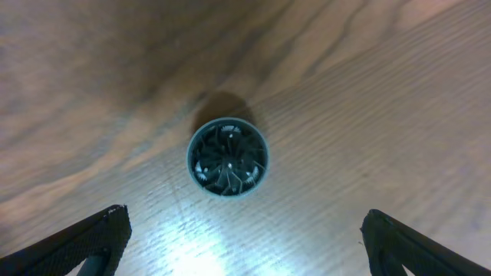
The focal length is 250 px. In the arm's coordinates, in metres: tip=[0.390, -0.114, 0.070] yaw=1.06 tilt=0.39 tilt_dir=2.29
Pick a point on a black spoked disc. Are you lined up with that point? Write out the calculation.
Black spoked disc: pixel (227, 150)
Going straight down, the gripper lands at: (230, 188)
Error right in the picture ≈ -0.002 m
Error up in the picture ≈ 0.024 m
Picture right, in the arm's axes = (cos(yaw), sin(yaw)) = (cos(1.06), sin(1.06)) = (0.489, 0.872)
Picture up, in the arm's axes = (-sin(yaw), cos(yaw)) = (-0.872, 0.489)
Move = error right × picture right + error up × picture up = -0.002 × (0.489, 0.872) + 0.024 × (-0.872, 0.489) = (-0.022, 0.010) m
Target = tip + move = (0.390, -0.114) + (-0.022, 0.010) = (0.368, -0.104) m
Distance to move = √((-0.022)² + 0.010²) = 0.024 m
Lined up (within 0.02 m)? 0.024 ≥ 0.02, so no
